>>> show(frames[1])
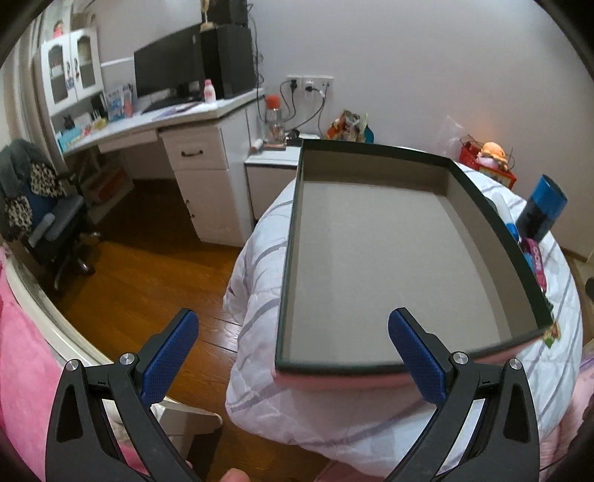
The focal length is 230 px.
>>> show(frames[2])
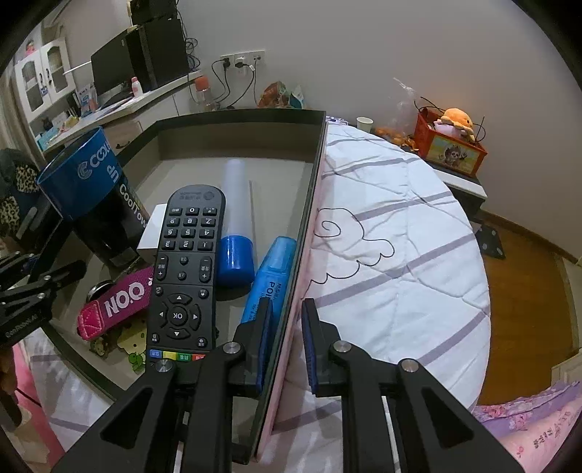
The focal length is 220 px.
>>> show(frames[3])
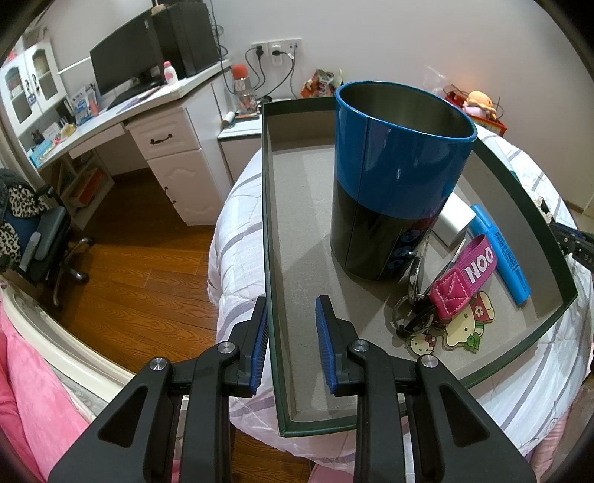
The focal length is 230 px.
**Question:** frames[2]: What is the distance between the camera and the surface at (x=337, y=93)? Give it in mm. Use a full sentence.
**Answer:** The distance from the camera to the surface at (x=337, y=93) is 852 mm.

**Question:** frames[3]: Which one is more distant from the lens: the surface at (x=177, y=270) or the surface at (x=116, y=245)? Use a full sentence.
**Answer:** Of the pair the surface at (x=177, y=270) and the surface at (x=116, y=245), the one farther out is the surface at (x=116, y=245).

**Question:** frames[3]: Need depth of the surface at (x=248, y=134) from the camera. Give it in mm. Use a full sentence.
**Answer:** Looking through the camera, the surface at (x=248, y=134) is about 849 mm away.

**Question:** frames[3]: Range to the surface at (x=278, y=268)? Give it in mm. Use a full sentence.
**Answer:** Looking through the camera, the surface at (x=278, y=268) is about 159 mm away.

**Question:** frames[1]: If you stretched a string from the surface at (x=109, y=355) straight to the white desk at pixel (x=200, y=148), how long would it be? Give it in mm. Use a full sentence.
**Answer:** The distance separating the surface at (x=109, y=355) and the white desk at pixel (x=200, y=148) is roughly 1039 mm.

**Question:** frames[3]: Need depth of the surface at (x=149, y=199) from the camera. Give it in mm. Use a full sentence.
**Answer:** The camera sees the surface at (x=149, y=199) at a depth of 1376 mm.

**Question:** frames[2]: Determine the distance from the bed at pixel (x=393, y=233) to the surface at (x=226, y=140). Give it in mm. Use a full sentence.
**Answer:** Measured point to point, the bed at pixel (x=393, y=233) and the surface at (x=226, y=140) are 214 mm apart.

